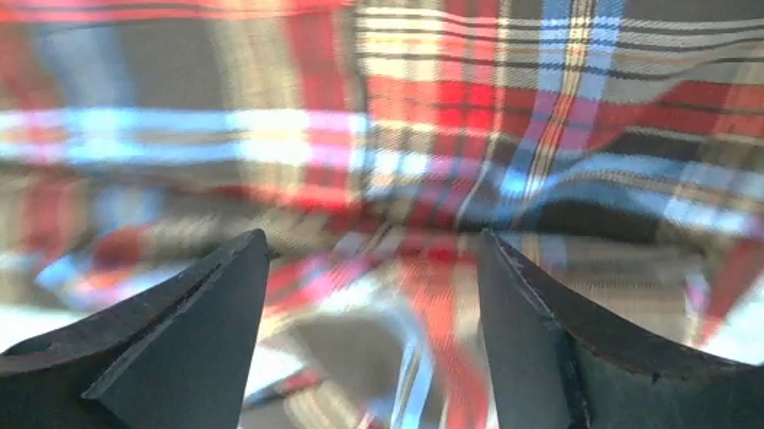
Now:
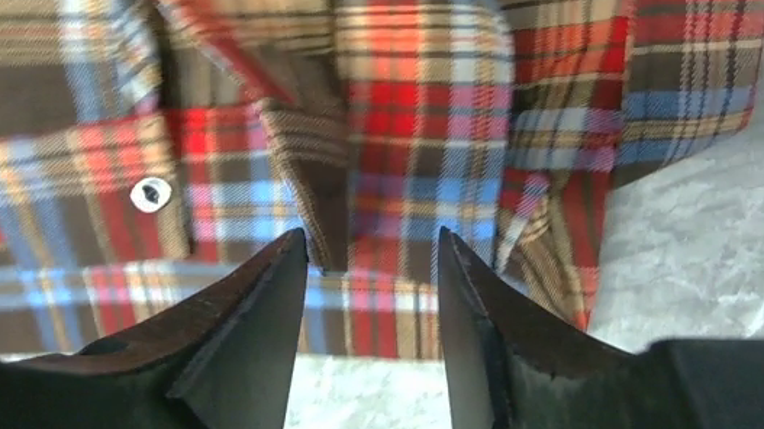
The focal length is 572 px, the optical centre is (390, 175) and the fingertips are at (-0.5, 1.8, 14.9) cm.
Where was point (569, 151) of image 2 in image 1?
[747, 217]
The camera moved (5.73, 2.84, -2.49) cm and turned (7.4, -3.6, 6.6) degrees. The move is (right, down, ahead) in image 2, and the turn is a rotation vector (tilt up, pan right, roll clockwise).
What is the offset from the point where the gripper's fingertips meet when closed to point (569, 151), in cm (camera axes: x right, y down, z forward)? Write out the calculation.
In image 1: (747, 217)
Lens distortion: small
Corrected for the turn = (747, 217) rotated by (-7.4, 3.6, -6.6) degrees = (811, 249)
Parallax in x = 811 - 569 = 242 px
Pixels from centre = 811 - 390 = 421 px
Depth = (focal length * move right - pixels from centre * move ahead) / parallax = (572 * 5.73 - 421 * (-2.49)) / 242 = (3277.56 - (-1048.29)) / 242 = 4325.85 / 242 = 17.9 cm
Right of the camera = (x - centre x) * depth / focal length = (569 - 390) * 17.9 / 572 = 5.6 cm
Down from the camera = (y - centre y) * depth / focal length = (151 - 175) * 17.9 / 572 = -0.8 cm
From the fingertips = (right, down, depth) - fingertips = (5.6, -0.8, 17.9) - (-0.5, 1.8, 14.9) = (6.1, -2.6, 3.0) cm
Is that point where the fingertips would close? no
